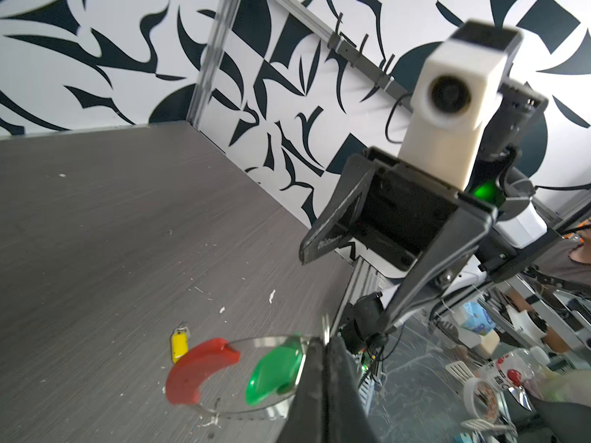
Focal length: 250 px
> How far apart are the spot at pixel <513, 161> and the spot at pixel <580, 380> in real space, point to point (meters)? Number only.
1.41
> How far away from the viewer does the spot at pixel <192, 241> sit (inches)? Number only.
22
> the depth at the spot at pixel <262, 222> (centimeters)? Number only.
71
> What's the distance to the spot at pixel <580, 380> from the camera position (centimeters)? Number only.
93
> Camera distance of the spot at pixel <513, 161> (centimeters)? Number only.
20
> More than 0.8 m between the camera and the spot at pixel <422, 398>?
no
